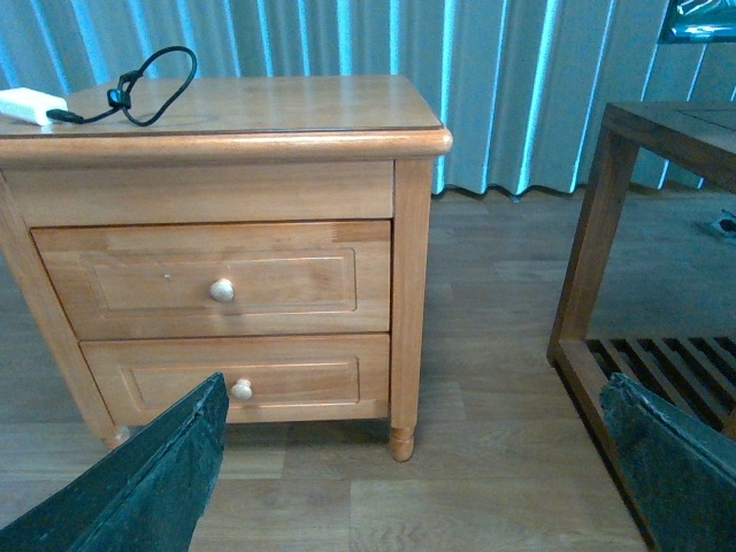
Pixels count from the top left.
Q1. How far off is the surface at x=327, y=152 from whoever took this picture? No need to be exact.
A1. 0.42 metres

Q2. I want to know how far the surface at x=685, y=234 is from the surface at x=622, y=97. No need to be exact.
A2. 0.46 metres

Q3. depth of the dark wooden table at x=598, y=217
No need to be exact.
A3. 0.70 metres

